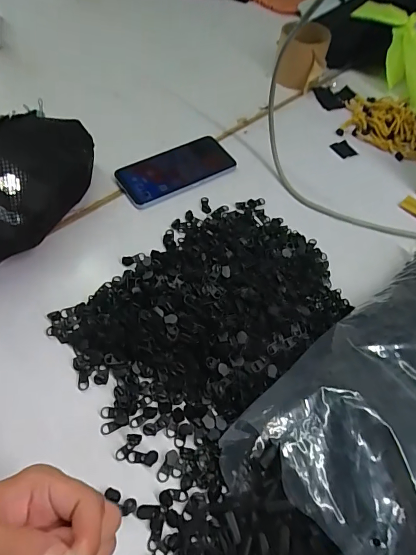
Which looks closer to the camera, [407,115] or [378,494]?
[378,494]

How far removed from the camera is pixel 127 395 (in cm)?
37.8

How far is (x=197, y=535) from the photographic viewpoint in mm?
325

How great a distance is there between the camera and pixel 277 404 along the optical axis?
0.31 meters

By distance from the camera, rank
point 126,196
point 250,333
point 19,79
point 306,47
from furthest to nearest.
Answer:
point 19,79
point 306,47
point 126,196
point 250,333

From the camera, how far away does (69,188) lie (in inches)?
17.76

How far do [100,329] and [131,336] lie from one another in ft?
0.11

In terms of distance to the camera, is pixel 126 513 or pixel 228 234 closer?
pixel 126 513

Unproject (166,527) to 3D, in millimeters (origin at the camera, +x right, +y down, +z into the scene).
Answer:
(-35, 209, 327)

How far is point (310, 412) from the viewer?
0.30 meters

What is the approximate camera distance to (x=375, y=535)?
0.900 feet

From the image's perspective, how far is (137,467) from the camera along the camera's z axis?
0.35 m

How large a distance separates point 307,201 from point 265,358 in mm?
262

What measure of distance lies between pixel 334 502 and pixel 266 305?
0.18 m

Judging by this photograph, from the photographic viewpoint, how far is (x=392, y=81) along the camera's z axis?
70.9 centimetres

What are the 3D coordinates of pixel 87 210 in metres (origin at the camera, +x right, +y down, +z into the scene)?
(-0.157, -0.087, 0.511)

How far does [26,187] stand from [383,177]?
0.50 metres

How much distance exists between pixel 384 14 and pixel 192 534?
0.90 meters

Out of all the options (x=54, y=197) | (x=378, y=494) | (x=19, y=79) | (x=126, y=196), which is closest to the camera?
(x=378, y=494)

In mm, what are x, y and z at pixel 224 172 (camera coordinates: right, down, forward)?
(24, -149, 557)

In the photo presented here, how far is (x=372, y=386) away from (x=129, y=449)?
220 millimetres

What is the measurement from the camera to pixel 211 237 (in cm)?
47.8

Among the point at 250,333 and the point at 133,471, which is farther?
the point at 250,333
